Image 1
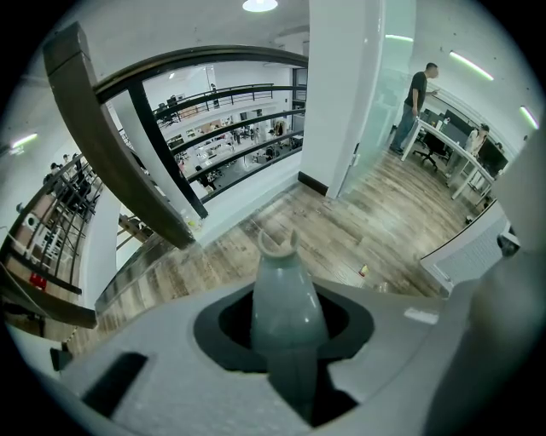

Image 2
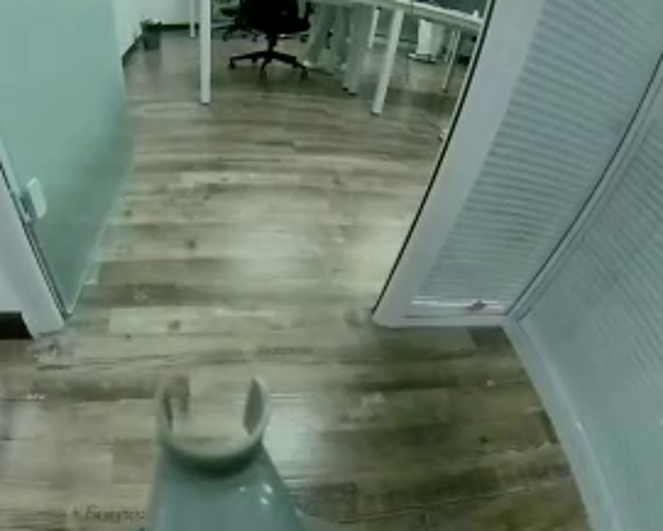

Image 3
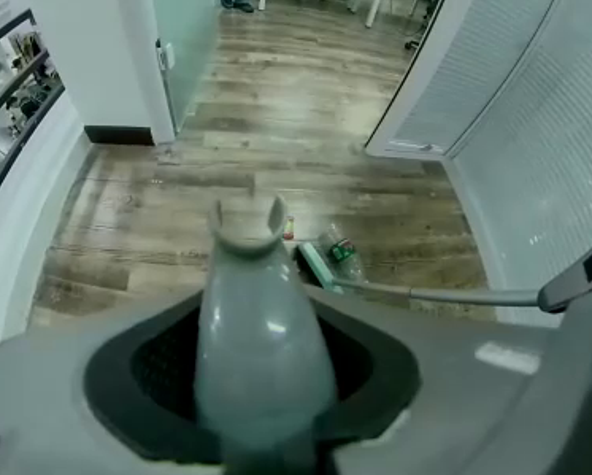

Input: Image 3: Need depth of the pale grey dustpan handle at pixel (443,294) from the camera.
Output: Maybe 34.4 cm.
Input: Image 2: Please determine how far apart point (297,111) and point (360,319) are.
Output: About 177.0 cm.
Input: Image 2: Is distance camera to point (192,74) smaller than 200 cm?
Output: Nope
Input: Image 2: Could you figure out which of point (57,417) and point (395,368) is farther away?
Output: I'd go with point (395,368).
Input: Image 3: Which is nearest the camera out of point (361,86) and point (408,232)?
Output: Point (408,232) is closest.
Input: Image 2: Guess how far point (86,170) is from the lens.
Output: About 93.9 cm.
